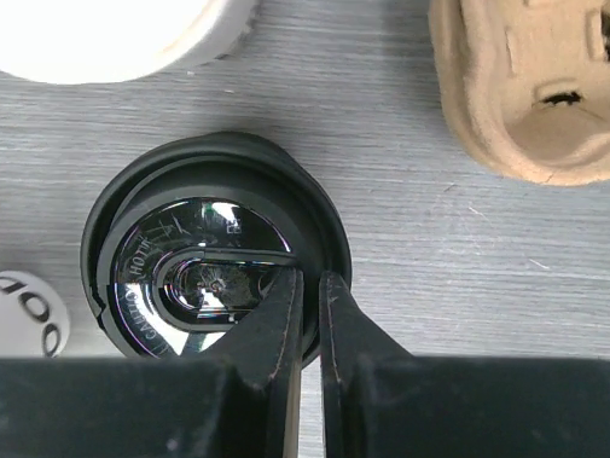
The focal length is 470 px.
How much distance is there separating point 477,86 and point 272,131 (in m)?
0.119

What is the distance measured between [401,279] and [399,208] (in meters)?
0.041

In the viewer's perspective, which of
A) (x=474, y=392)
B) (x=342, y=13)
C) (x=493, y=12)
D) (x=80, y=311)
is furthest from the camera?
(x=80, y=311)

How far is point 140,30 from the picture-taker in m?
0.122

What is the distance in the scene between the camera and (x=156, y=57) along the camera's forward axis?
0.128 meters

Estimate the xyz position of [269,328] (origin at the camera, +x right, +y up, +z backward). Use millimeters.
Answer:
(-7, -20, -95)

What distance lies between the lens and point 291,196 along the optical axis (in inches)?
5.66

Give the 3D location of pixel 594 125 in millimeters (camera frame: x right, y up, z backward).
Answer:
(109, 39, -173)

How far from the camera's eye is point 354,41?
0.236 metres

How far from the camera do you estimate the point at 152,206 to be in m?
0.135

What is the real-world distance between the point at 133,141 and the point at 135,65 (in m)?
0.135

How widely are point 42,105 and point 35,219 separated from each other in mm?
63

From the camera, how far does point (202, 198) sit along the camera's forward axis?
13.5 centimetres

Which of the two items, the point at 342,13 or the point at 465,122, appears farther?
the point at 342,13

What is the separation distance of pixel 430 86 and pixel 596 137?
9.1cm

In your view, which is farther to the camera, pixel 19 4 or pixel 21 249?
pixel 21 249

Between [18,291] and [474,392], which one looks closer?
[474,392]

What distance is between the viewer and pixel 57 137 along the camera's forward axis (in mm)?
257

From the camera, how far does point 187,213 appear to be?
0.448ft

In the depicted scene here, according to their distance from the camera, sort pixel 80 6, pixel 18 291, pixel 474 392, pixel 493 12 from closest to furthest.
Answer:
pixel 474 392 → pixel 80 6 → pixel 493 12 → pixel 18 291

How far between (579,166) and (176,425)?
6.71 inches

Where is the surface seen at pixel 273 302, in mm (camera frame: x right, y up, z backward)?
(-7, -17, -111)

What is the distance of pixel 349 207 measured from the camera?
256 millimetres
